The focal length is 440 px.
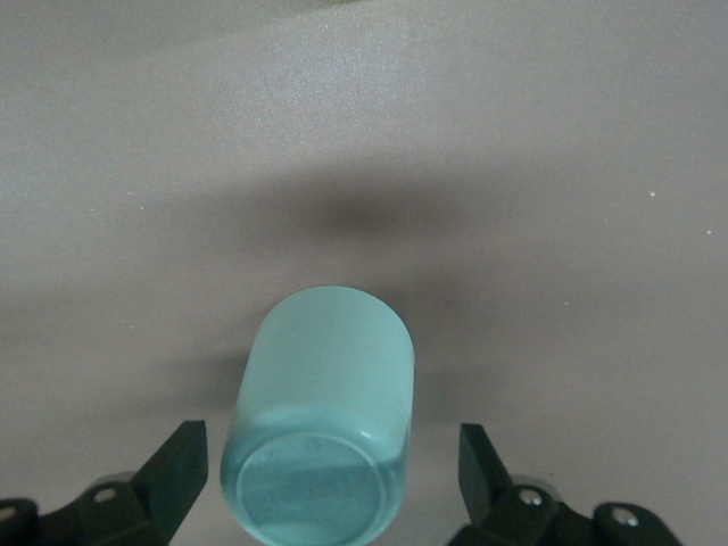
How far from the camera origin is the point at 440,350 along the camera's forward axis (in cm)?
20.6

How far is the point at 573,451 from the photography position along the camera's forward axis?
0.723 feet

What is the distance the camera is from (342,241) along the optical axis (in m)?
0.192

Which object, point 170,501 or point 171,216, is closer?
point 170,501

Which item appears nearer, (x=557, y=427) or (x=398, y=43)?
(x=398, y=43)

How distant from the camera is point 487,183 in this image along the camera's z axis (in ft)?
0.602

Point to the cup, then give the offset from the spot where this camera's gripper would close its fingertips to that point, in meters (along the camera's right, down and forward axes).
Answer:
(325,399), offset (-0.001, -0.023, -0.035)

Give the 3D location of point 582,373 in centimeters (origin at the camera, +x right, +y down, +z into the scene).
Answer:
(10.3, 4.7, 20.8)

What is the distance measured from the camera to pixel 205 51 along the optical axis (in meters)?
0.170

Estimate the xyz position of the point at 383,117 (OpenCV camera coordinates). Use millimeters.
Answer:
(7, -63, 176)

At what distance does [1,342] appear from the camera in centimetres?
20.6

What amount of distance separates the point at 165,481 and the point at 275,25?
0.161 m

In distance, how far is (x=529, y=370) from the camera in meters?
0.208

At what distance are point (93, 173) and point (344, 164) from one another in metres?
0.105

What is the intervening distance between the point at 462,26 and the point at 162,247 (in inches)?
6.03

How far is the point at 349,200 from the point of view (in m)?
0.186

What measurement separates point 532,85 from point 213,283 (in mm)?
158

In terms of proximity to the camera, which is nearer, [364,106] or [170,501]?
[170,501]
